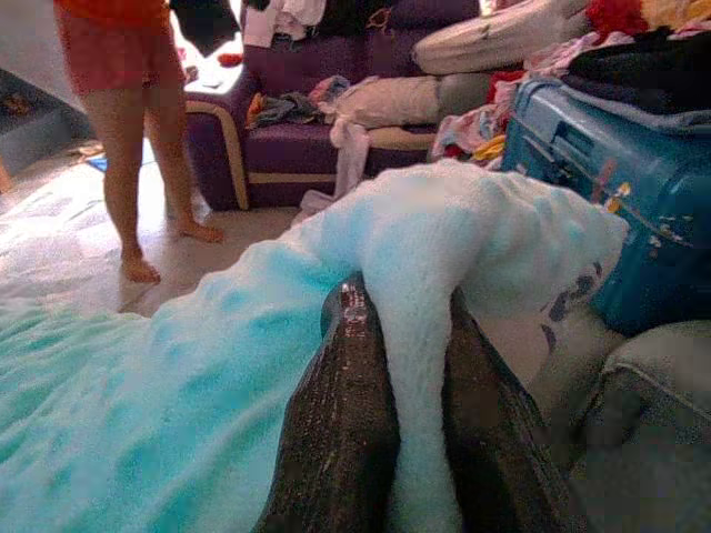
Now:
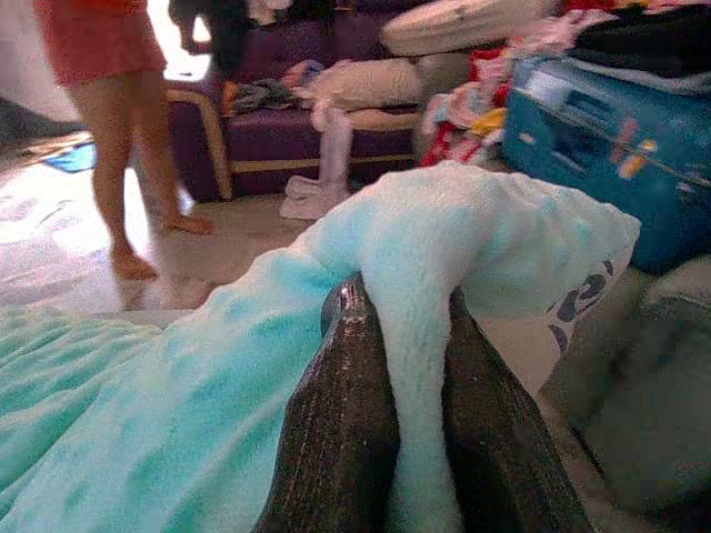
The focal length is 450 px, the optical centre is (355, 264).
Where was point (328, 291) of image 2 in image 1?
moved
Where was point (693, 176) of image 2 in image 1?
[663, 228]
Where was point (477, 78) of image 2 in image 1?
[493, 100]
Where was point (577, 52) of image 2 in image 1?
[570, 80]
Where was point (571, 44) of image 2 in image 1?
[566, 71]
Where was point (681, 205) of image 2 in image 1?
[651, 261]
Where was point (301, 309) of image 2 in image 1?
moved
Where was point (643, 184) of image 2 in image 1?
hidden
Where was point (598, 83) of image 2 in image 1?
[588, 115]
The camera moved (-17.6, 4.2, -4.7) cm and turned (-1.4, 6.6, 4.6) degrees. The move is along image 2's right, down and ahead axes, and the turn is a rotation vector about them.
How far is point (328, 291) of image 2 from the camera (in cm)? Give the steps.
Same point in image 1: it moved, so can't triangulate
Estimated depth ~ 11.3 cm
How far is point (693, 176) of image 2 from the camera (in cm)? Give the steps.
Same point in image 1: (663, 228)
Lens distortion: small
Without the rotation = (663, 228) rotated by (1.4, -6.6, -4.6) degrees = (589, 199)
Shift in x = 589 - 693 = -104 px
Pixels from centre = 589 - 355 = 234 px
Depth = (focal length * move right - pixels from centre * move ahead) / shift = (450 * (-17.6) - 234 * (-4.7)) / (-104) = (-7920 - (-1099.8)) / (-104) = -6820.2 / (-104) = 65.6 cm
